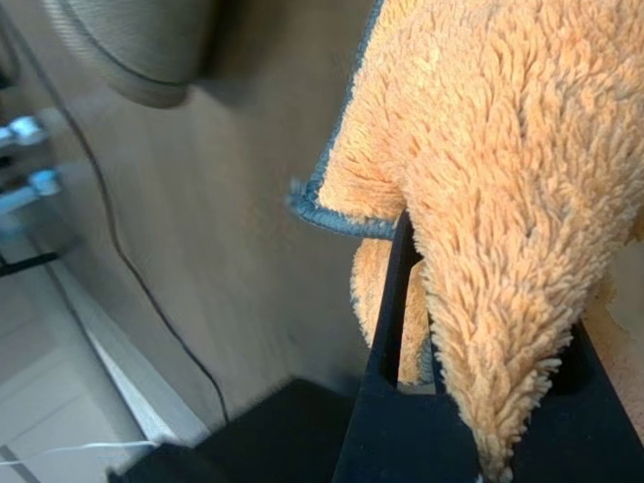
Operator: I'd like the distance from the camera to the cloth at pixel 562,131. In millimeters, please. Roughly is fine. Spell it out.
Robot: Seventy-six millimetres
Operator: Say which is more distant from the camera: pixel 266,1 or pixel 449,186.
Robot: Pixel 266,1
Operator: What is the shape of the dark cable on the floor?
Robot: Long, thin and gently curved
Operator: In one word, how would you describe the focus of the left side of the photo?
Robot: Blurry
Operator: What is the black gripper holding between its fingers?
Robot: The black gripper is holding a fluffy orange cloth.
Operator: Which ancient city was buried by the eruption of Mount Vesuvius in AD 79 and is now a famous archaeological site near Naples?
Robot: The city was Pompeii.
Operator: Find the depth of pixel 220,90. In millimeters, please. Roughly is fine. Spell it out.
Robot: Five hundred twenty millimetres
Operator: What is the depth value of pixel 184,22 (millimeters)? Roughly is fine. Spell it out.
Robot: Three hundred sixty-eight millimetres
